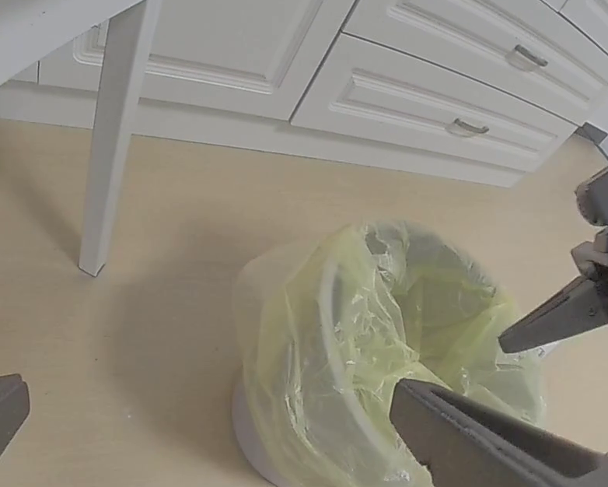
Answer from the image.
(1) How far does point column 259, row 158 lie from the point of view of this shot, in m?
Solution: Point column 259, row 158 sits about 0.705 metres away.
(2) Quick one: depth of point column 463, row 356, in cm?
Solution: Point column 463, row 356 sits about 38.2 centimetres away.
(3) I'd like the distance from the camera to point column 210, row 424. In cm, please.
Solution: Maybe 42.1 centimetres.
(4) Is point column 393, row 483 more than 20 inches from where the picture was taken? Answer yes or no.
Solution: No
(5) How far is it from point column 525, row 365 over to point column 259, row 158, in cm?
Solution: Approximately 52.1 centimetres.
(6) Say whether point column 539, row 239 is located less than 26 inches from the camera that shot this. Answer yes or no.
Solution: No
